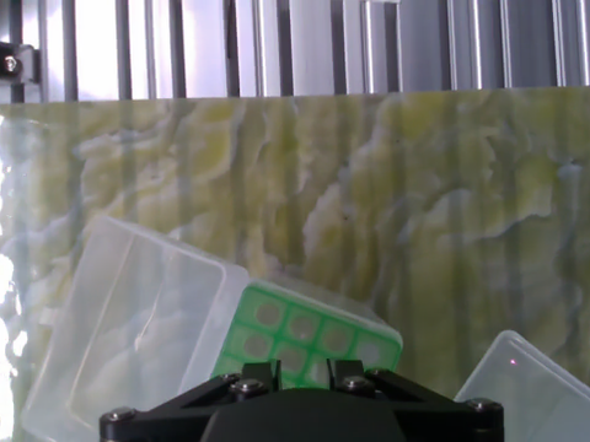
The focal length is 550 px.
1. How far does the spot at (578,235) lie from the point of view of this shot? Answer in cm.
39.9 cm
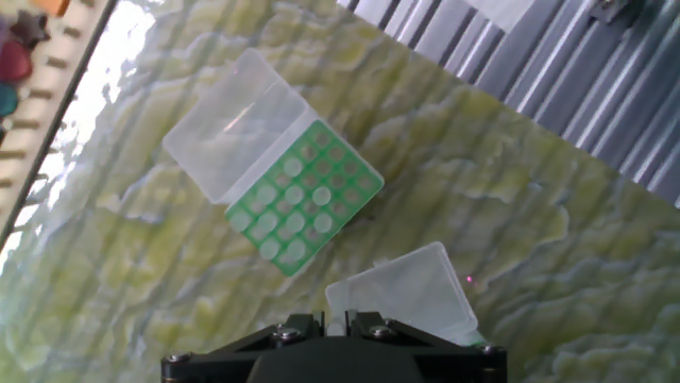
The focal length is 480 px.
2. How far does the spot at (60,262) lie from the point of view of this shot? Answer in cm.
57.4 cm
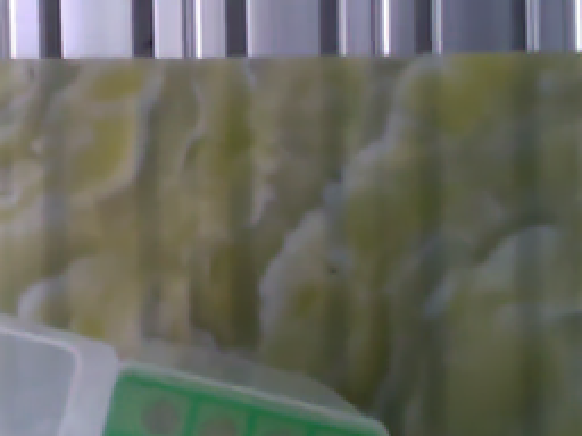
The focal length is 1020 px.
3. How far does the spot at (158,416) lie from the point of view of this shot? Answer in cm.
29.9 cm
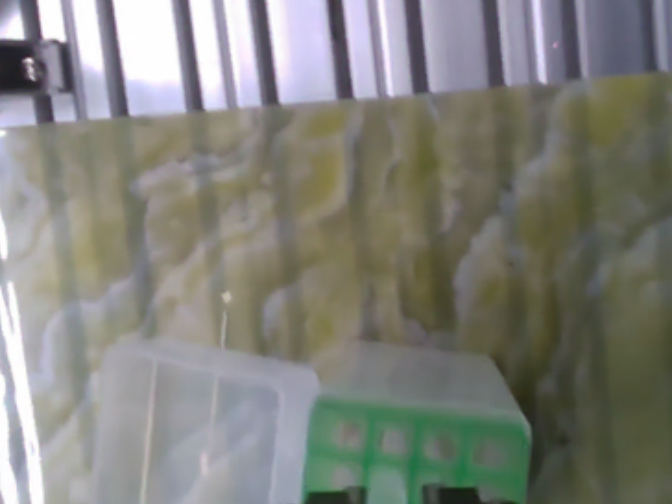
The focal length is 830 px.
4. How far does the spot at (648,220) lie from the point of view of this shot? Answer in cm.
42.2 cm
